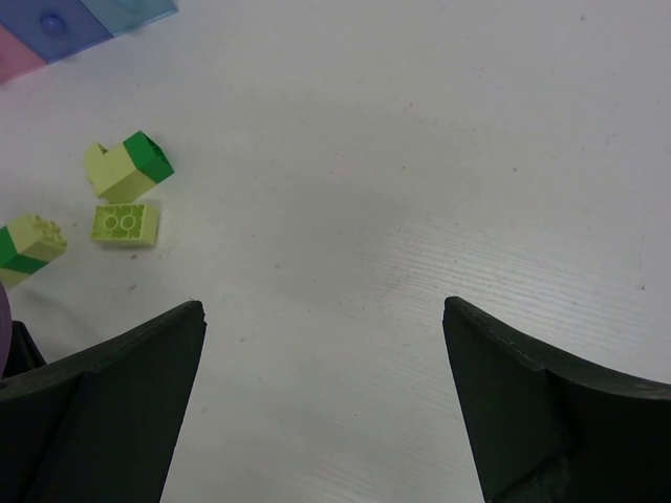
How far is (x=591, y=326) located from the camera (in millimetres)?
291

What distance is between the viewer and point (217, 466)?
11.98 inches

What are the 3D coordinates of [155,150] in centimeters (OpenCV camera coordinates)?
(-16.0, -9.1, 36.2)

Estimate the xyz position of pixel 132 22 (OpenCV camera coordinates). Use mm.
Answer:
(-206, -233, 412)

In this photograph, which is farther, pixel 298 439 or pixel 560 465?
pixel 298 439

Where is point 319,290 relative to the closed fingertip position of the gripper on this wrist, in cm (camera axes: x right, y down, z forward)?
(-0.9, 0.9, 17.6)

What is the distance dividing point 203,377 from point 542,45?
39.2 centimetres

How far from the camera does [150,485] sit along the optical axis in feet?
0.35

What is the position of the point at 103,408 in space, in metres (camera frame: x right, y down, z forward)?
(-0.049, 0.032, 0.086)

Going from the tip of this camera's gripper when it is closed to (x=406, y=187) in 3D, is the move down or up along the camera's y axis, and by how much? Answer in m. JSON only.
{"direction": "up", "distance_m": 0.074}

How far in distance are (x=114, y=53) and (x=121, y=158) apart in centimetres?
14.8

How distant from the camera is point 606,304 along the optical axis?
293 mm

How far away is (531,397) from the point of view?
8.1 centimetres

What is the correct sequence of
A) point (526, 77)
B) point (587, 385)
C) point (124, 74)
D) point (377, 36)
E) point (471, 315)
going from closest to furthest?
1. point (587, 385)
2. point (471, 315)
3. point (526, 77)
4. point (377, 36)
5. point (124, 74)

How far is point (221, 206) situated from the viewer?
35.5cm

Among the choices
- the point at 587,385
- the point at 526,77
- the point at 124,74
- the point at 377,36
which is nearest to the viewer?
the point at 587,385

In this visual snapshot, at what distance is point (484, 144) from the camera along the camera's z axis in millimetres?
335

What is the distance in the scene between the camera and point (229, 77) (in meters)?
0.39

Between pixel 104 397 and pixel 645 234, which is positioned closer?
pixel 104 397

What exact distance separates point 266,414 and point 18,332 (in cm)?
17.6

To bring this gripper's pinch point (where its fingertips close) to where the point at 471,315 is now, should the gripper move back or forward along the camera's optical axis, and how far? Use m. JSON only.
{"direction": "back", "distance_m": 0.028}

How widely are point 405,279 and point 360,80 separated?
183 mm

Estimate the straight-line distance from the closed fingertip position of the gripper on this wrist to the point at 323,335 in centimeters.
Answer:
17.3

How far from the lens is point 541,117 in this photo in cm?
33.4

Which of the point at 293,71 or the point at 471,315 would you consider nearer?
the point at 471,315

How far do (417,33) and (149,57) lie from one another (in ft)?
0.86

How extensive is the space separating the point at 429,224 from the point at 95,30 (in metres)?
0.38
